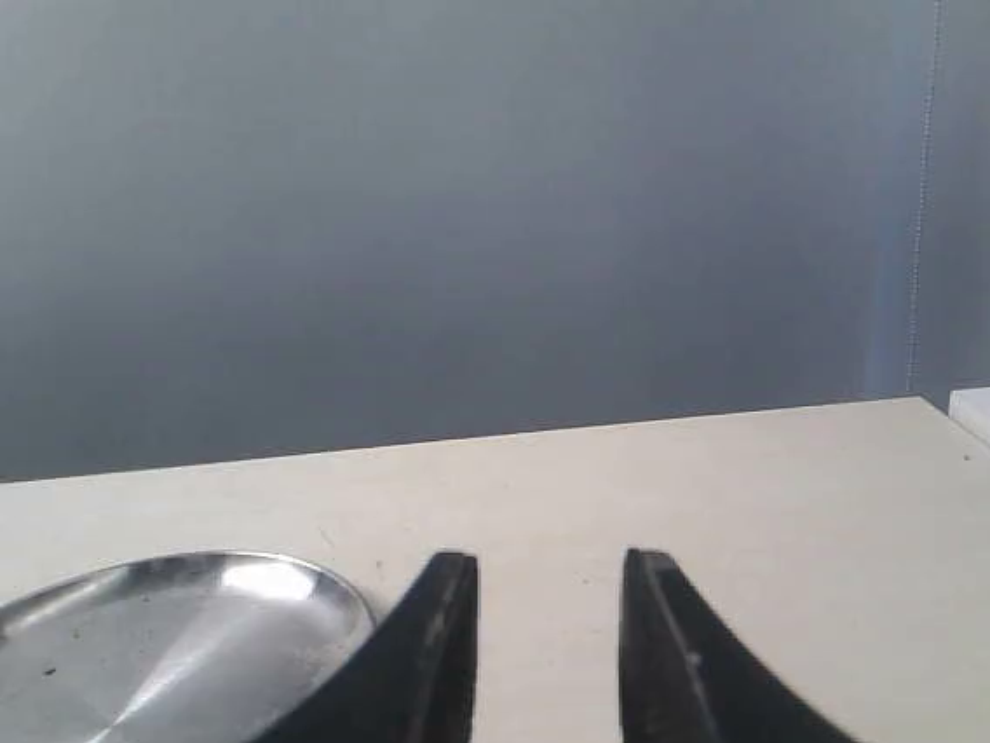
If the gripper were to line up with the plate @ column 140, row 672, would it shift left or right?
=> That's left.
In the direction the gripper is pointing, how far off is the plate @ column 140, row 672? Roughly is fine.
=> 27 cm in the pointing direction.
